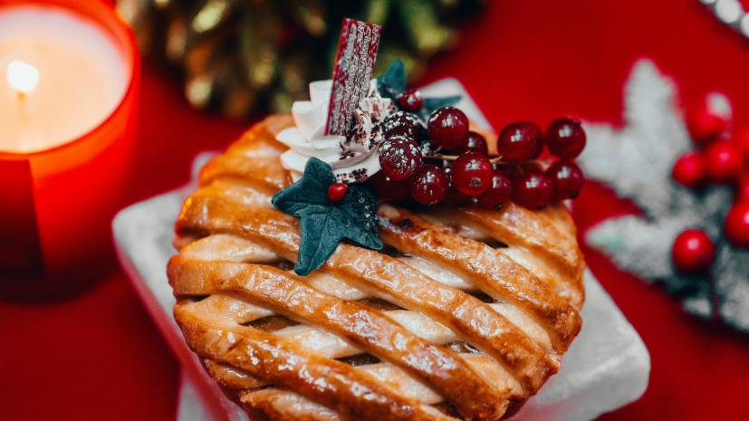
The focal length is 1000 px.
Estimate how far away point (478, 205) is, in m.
0.22
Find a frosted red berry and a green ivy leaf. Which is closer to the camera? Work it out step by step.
Frosted red berry: at (693, 252), depth ~ 27.0 cm
Green ivy leaf: at (328, 215), depth ~ 21.2 cm
Depths: 21.2 < 27.0
Closer: green ivy leaf
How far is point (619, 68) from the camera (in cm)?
31.8
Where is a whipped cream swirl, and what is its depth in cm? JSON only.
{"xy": [336, 147], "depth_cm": 21.5}
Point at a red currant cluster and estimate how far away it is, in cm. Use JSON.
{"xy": [475, 161], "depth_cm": 20.8}
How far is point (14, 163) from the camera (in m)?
0.22
